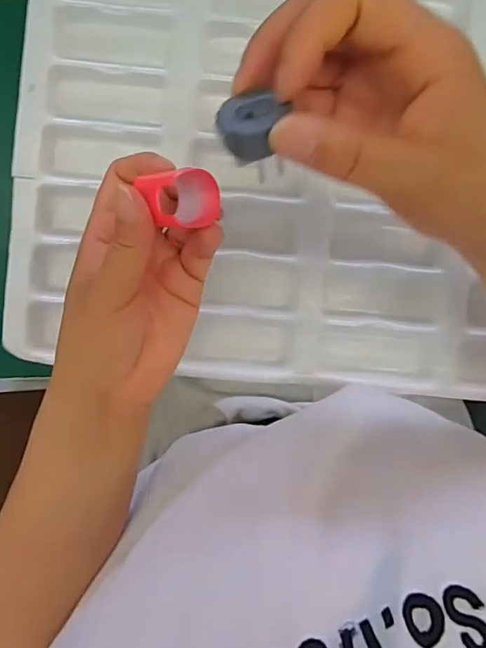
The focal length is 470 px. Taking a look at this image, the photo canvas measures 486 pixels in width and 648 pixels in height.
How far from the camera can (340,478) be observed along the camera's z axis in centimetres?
24.8

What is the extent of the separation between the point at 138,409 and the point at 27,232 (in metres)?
0.167

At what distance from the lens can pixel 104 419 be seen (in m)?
0.261

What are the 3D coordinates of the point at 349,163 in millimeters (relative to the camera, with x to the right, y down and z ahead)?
(37, -59, 162)

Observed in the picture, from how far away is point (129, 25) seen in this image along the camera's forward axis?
1.037 ft

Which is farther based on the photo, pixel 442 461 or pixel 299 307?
pixel 299 307

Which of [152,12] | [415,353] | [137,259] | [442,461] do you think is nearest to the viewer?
[137,259]

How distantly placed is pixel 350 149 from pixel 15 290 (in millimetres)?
287

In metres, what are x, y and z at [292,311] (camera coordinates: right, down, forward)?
(0.037, -0.015, 0.373)

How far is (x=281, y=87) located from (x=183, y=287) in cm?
14.4

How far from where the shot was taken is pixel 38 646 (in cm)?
26.9

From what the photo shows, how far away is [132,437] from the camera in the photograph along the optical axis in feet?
0.920

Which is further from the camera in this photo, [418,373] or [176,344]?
[418,373]

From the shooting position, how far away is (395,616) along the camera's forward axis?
0.195 metres

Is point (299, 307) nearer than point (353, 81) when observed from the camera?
No

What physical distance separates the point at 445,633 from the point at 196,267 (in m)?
0.188

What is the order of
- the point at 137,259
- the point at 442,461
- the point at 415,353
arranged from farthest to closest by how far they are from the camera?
the point at 415,353, the point at 442,461, the point at 137,259

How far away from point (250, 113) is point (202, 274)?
124 millimetres

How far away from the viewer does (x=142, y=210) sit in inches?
8.50

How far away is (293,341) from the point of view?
376 millimetres

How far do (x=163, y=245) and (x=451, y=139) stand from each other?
16.5cm

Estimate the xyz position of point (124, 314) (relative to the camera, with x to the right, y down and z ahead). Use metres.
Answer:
(-0.059, -0.008, 0.237)

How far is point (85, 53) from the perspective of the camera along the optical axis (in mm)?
320
